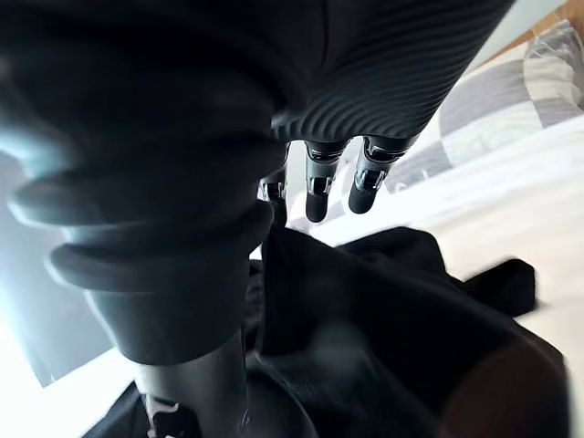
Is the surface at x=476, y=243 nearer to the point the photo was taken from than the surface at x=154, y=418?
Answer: No
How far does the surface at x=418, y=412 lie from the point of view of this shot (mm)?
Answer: 105 mm
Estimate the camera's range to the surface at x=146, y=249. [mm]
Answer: 54 mm
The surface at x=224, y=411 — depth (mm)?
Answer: 76 mm
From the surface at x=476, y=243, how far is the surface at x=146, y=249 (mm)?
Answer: 150 mm
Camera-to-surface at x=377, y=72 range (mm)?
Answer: 63 mm
